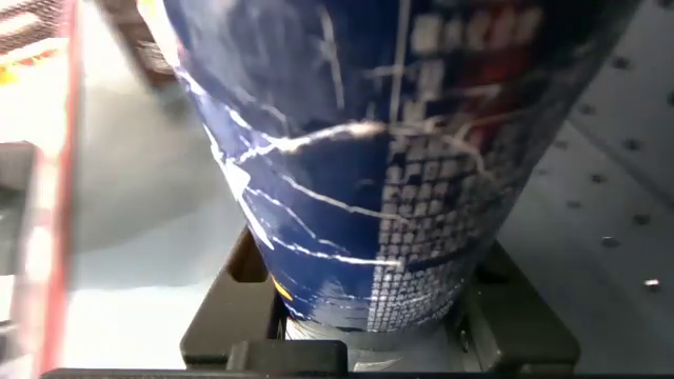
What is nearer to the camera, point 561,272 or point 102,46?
point 561,272

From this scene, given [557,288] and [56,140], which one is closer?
[557,288]

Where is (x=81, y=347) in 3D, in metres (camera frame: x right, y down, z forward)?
(-0.145, 0.091, 0.194)

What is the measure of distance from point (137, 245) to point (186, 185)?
52mm

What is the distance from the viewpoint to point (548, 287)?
0.641 feet

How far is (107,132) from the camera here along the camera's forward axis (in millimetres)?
288

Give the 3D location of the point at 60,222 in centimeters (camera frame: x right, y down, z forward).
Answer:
(-19.6, 2.4, 24.3)

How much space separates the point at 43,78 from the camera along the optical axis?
0.340 m

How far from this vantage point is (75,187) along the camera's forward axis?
25.9 cm

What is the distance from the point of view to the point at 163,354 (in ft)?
0.620

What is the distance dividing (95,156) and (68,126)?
53mm

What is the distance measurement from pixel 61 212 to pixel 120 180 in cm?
4.5

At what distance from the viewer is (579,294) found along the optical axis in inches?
7.50

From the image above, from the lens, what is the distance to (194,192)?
248 millimetres

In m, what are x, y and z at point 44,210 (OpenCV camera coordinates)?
(-0.214, 0.016, 0.251)

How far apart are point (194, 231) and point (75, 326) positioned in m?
0.084

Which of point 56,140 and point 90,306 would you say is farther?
point 56,140

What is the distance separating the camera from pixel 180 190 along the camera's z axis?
0.249 metres

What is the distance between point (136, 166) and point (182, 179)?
4.3cm

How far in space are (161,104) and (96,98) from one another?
6.9 centimetres

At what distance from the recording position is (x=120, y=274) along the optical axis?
217 mm
